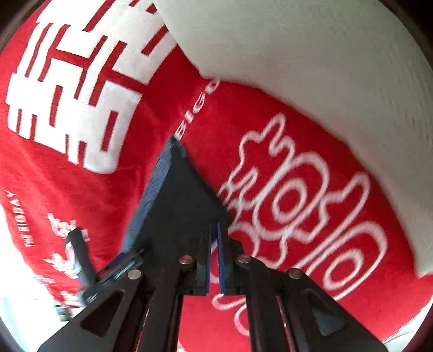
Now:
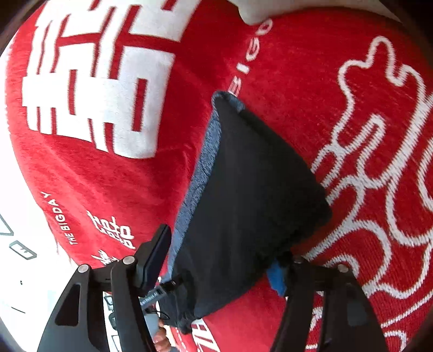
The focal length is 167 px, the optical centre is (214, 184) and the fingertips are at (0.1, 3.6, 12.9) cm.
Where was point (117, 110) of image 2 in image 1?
[91, 133]
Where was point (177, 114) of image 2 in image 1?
[135, 142]
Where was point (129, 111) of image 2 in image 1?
[100, 135]
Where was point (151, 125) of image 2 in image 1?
[115, 149]
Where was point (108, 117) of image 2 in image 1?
[83, 137]
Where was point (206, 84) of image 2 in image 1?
[161, 122]
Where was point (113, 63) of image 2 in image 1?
[93, 91]
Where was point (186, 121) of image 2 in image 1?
[141, 148]
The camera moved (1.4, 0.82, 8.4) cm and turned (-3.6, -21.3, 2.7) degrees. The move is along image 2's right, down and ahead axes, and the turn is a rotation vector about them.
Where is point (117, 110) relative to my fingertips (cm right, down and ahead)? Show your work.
Match in image 1: (91, 133)
Lens distortion: too large to triangulate
Depth ≈ 18.7 cm
Right of the camera ≈ -13.4 cm
Down from the camera ≈ -10.2 cm
Offset = (right, down, depth) − fingertips = (-13.4, -10.2, 18.7) − (0.1, 3.6, 12.9) = (-13.5, -13.8, 5.8) cm
Is that point where the fingertips would close? no
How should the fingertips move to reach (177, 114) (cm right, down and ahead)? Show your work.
Match in image 1: (135, 142)
Lens distortion: too large to triangulate
Depth ≈ 21.5 cm
Right of the camera ≈ -5.2 cm
Down from the camera ≈ -9.8 cm
Offset = (right, down, depth) − fingertips = (-5.2, -9.8, 21.5) − (0.1, 3.6, 12.9) = (-5.3, -13.4, 8.6) cm
Is that point where the fingertips would close? no
